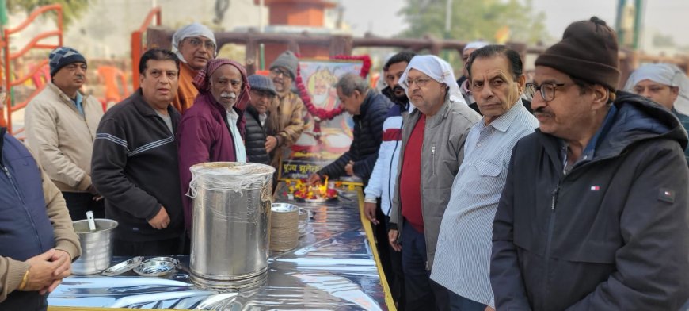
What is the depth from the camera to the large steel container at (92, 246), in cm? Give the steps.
Opposite edges: (94, 218), (94, 274)
Physical size across the line of sight ≈ 26.8 cm
Size in the image = 274 - 218 = 56 px
Focal length ≈ 460 px
Depth = focal length · physical size / size in the image = 460 · 26.8 / 56 = 220.1 cm
